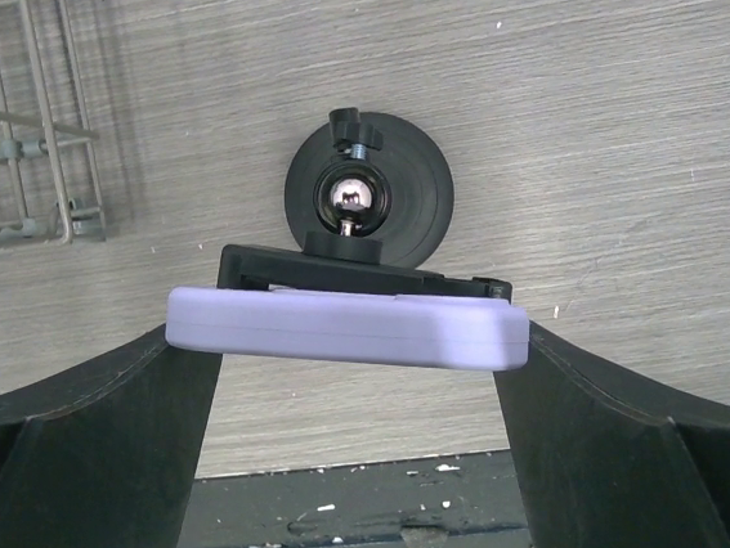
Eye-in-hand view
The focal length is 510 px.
Find the depth of the point at column 604, row 288.
[A] 56.2 cm
[B] 34.2 cm

B

Let me check the distance from the point at column 679, row 328 to the point at column 89, row 345.
[A] 107.2 cm
[B] 171.6 cm
[C] 66.9 cm
[D] 41.8 cm

D

How far does the camera sit from the point at column 636, row 347?
[A] 3.7 cm
[B] 7.7 cm
[C] 16.4 cm
[D] 34.7 cm

D

In this picture, how far from the camera is the point at column 446, row 12?
[A] 54.5 cm
[B] 32.2 cm

B

